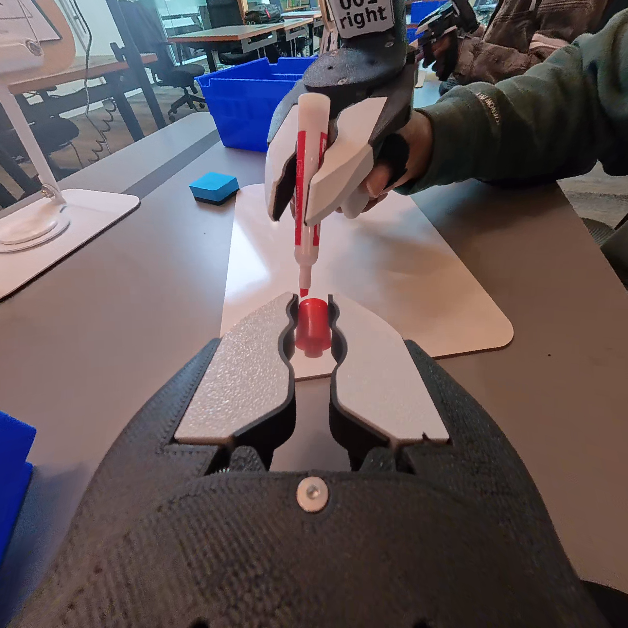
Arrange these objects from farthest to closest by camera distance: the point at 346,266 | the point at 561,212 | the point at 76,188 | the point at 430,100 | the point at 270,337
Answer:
the point at 430,100 → the point at 76,188 → the point at 561,212 → the point at 346,266 → the point at 270,337

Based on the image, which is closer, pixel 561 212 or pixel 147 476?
pixel 147 476

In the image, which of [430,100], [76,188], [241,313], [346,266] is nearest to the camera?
[241,313]

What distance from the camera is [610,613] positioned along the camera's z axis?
0.333 ft

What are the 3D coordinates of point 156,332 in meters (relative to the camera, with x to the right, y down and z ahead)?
(-0.134, 0.015, 0.224)

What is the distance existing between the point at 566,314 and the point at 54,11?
59.3cm

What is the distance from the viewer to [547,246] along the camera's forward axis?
0.27 meters

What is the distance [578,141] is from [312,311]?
1.163 ft

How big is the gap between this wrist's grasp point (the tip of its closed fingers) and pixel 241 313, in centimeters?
10.9

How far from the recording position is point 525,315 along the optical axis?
21.4 cm

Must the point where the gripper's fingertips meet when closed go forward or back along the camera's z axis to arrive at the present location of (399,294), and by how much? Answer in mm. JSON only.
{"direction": "forward", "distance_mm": 92}

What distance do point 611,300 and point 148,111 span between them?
4967mm

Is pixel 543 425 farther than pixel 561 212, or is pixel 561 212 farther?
pixel 561 212

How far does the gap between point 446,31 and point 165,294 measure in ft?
2.73

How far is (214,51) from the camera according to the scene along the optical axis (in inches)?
113.72

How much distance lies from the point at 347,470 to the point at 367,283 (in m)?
0.16

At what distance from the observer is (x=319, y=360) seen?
0.20 metres

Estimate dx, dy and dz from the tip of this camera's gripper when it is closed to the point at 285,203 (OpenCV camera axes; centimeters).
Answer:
(-1.8, -6.1, 2.1)

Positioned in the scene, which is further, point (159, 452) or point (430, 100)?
point (430, 100)

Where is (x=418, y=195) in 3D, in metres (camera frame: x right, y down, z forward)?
(0.139, -0.158, 0.350)

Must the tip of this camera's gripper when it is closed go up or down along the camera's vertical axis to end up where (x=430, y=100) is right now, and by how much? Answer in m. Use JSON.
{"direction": "up", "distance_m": 0.529}

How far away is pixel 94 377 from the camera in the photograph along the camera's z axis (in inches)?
7.82

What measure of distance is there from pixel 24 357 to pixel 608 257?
21.16 inches

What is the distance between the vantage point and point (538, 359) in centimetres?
18.9

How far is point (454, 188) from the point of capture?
0.35m

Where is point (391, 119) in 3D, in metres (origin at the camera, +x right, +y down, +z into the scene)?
(0.045, -0.112, 0.152)

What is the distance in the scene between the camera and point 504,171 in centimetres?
28.1
